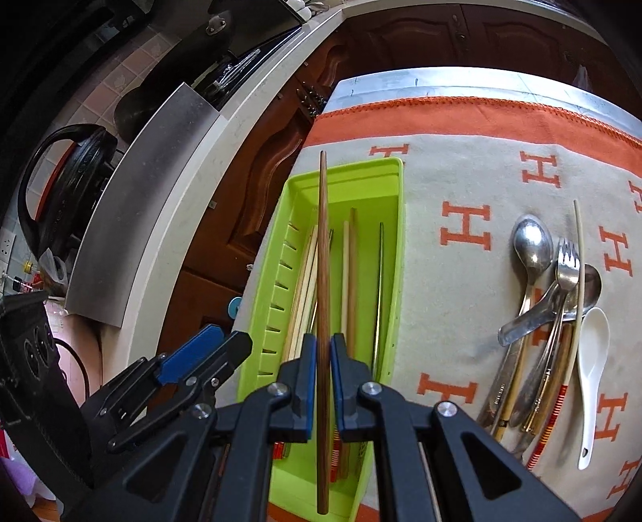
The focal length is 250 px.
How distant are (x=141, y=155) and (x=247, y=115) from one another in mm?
158

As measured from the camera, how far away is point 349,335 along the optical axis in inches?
7.70

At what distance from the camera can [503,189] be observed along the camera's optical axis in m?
0.17

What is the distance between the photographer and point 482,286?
6.32 inches

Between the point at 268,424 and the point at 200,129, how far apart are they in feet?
1.25

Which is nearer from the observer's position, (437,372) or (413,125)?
(437,372)

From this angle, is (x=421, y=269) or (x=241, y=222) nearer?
(x=421, y=269)

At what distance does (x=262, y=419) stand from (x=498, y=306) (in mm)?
175

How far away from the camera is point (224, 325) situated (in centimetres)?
35.3

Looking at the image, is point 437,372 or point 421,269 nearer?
point 437,372

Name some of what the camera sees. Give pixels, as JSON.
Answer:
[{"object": "white ceramic spoon", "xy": [592, 361]}, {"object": "tray", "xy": [395, 257]}, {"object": "fork", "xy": [562, 281]}]

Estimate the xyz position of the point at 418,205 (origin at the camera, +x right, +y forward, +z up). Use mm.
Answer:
(89, 208, 65)

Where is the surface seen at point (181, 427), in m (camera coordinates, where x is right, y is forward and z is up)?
(-0.043, 0.056, -0.046)

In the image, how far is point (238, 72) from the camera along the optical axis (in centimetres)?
40.5

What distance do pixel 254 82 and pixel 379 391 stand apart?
0.44 meters

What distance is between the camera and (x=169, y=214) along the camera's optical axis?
245 millimetres

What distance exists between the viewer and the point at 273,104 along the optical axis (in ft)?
1.10

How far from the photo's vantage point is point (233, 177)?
0.32 metres
